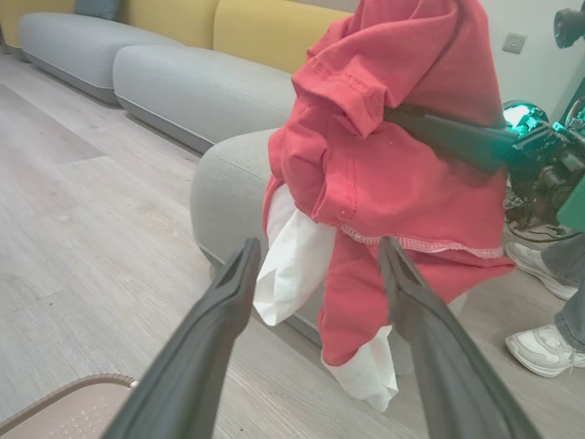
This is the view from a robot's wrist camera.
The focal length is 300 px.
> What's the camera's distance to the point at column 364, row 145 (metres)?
Around 0.180 metres.
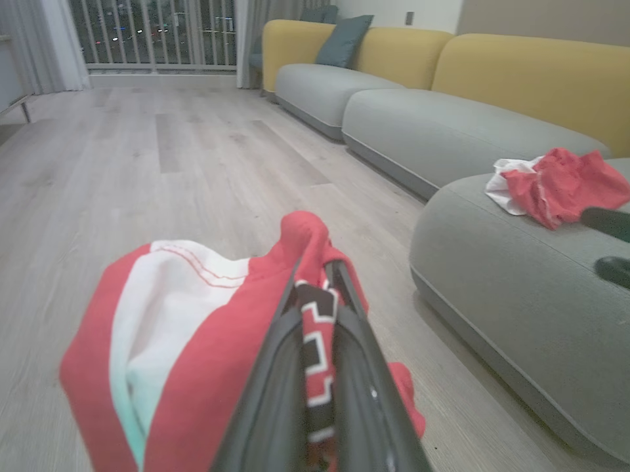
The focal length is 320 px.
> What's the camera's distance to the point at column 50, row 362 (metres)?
Around 0.689 metres.
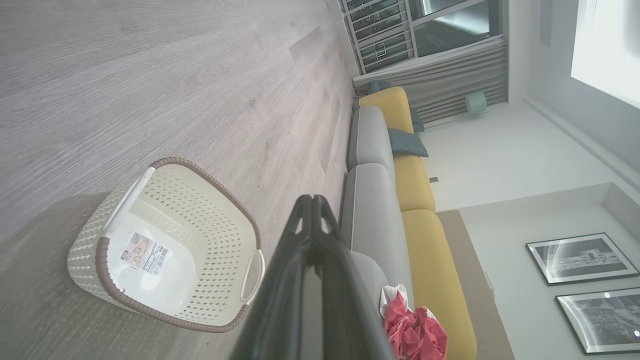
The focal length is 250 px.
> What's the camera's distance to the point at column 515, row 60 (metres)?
Around 3.528 metres.
